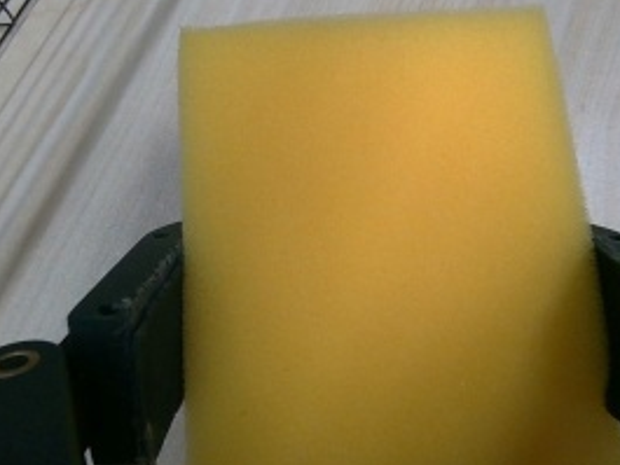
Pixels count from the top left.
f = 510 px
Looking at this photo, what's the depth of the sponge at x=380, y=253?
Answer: Estimated at 3.2 inches.
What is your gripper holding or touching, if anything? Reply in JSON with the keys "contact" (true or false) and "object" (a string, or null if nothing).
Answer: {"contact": true, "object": "yellow sponge block"}
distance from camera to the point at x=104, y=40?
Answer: Maybe 5.8 inches.
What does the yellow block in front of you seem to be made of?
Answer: It seems to be made of soft foam.
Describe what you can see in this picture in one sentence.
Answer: A big yellow sponge-like block sits between two dark gripper fingers, above a pale surface with streaky lines.
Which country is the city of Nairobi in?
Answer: Nairobi is in Kenya.
